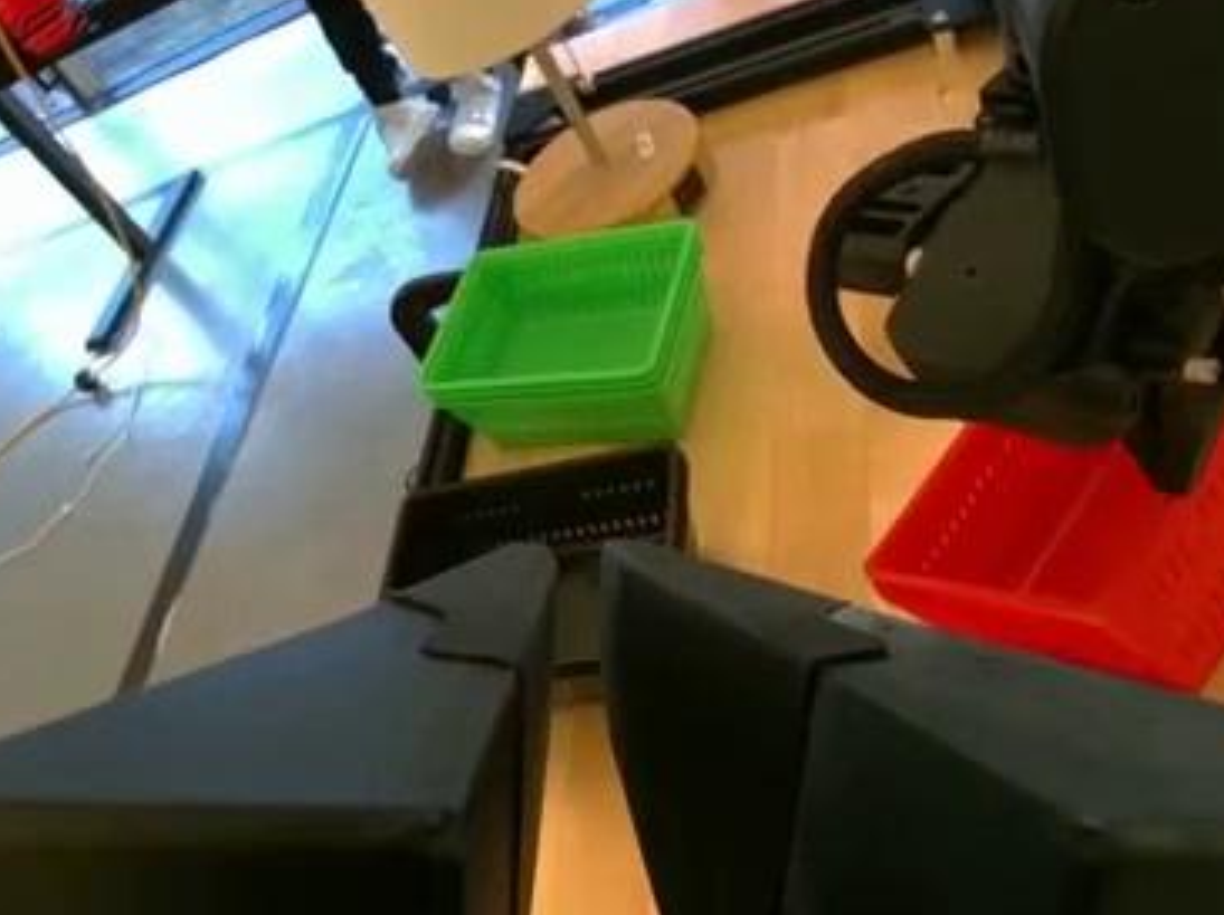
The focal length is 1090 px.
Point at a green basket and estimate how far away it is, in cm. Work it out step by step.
Pixel: (588, 343)
Edge pixels: (427, 360), (710, 325)
Size in the image = √((710 - 427)² + (360 - 325)²) = 285 px
Physical size ≈ 16.5 cm
Depth = focal length × physical size / size in the image = 1090 × 16.5 / 285 = 63.1 cm
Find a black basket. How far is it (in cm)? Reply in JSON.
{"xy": [575, 504], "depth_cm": 55.3}
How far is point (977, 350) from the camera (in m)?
0.248
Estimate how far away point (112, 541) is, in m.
2.401
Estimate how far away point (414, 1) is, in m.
0.635
